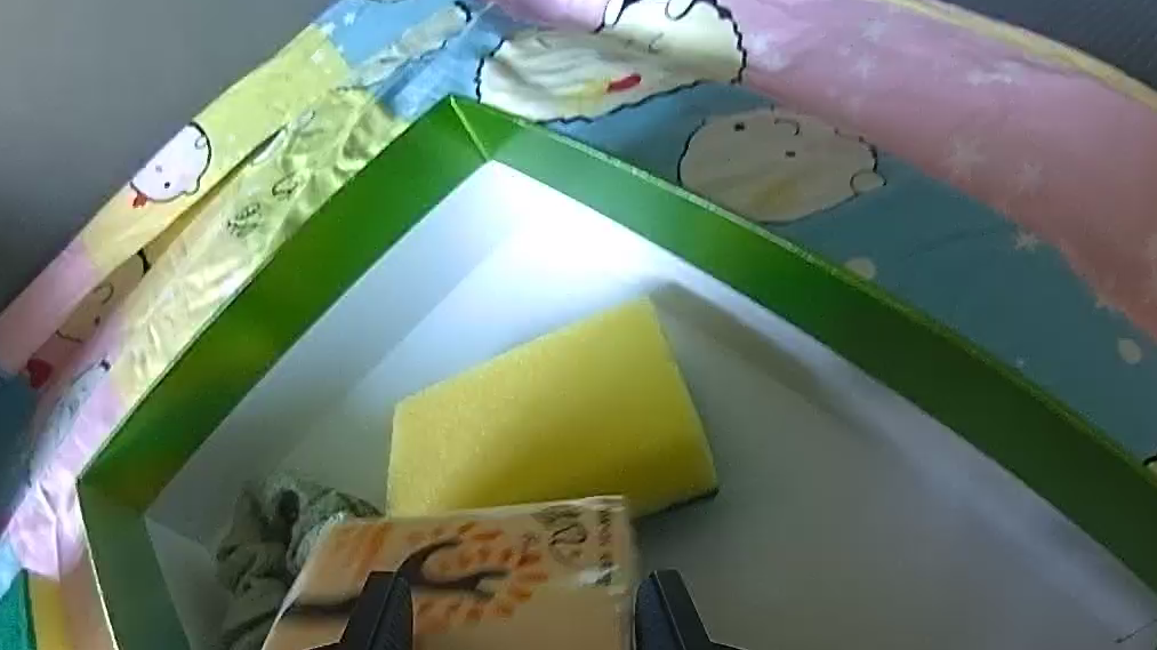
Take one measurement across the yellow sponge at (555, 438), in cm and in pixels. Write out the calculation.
True size ≈ 9.4 cm
Endpoints: (386, 498), (690, 391)
Size in pixels = √((690 - 386)² + (498 - 391)²) = 322 px
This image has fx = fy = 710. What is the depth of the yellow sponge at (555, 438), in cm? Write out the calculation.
Depth = focal length × true size / size in pixels = 710 × 9.4 / 322 = 20.7 cm
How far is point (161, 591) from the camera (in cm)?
21.4
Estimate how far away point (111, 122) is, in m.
0.44
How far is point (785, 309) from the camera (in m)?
0.17
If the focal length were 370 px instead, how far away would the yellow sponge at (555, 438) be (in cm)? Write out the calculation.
Depth = focal length × true size / size in pixels = 370 × 9.4 / 322 = 10.8 cm
